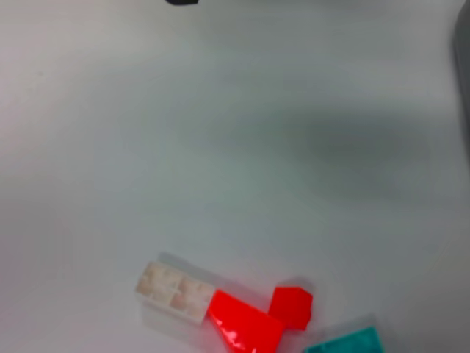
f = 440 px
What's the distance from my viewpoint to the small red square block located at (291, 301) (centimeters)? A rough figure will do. About 19 centimeters
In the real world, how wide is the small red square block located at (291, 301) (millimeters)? About 17 millimeters
